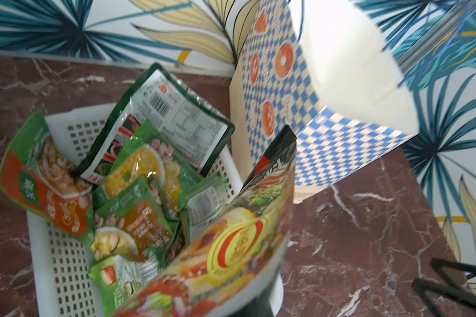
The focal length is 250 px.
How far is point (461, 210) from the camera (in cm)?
66.9
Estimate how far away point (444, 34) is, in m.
0.691
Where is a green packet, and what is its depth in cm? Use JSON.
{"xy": [204, 198], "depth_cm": 33.4}
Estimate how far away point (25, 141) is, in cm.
29.5
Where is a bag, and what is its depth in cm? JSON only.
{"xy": [340, 96], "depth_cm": 51.3}
